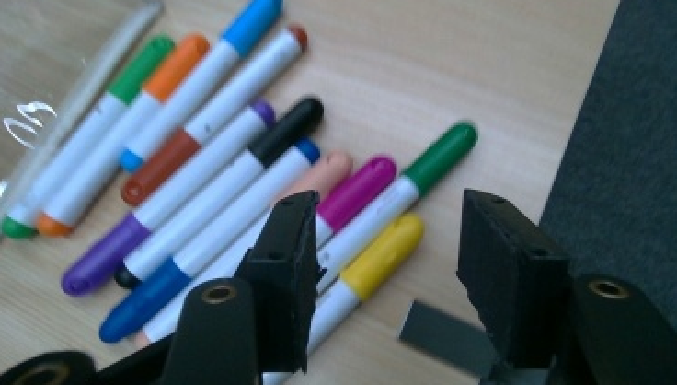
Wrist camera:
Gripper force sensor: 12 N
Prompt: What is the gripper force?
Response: The gripper force is 12 N.

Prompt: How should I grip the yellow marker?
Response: Close the jaws gently across its barrel, taking care not to knock the markers beside it.

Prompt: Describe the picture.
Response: Colourful capped markers with white barrels lie side by side on a light wooden surface, with black gripper jaws in the foreground.

Prompt: Measure the straight-line distance from point (286, 210) to point (214, 48). In mm, please. Digits only.
Response: 172

Prompt: How far away from the viewer does the markers near (243, 166) sit, in mm? Digits only.
Response: 208

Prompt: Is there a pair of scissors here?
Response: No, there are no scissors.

